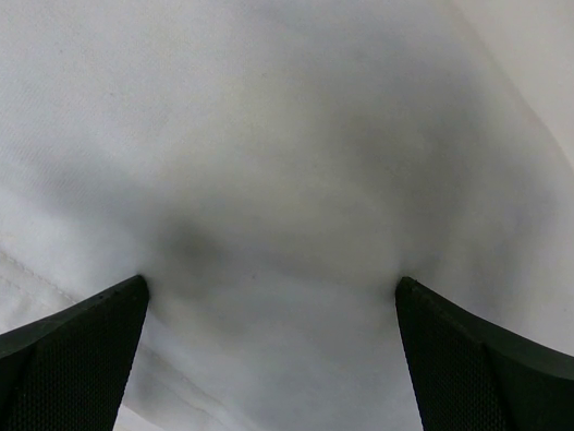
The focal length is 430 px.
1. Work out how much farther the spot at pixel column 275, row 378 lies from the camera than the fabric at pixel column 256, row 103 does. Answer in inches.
1.5 inches
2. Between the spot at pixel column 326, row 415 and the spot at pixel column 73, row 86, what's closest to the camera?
the spot at pixel column 73, row 86
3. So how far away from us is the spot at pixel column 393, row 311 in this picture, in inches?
5.8 inches
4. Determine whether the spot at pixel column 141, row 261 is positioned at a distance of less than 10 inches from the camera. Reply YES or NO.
YES
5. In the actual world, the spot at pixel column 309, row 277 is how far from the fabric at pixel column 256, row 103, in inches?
2.3 inches
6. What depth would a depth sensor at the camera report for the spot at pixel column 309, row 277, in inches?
5.6 inches
